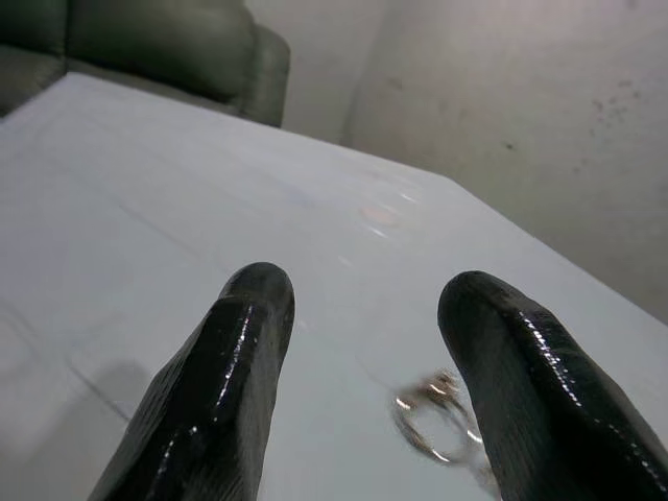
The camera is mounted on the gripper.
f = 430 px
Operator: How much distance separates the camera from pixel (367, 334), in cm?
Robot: 27.2 cm
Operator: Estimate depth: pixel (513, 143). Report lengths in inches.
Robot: 41.4 in
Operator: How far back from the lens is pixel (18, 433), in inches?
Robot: 5.6 in
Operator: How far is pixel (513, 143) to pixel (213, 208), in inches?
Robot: 35.4 in
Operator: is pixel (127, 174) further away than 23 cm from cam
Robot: Yep
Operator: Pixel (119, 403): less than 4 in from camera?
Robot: Nope
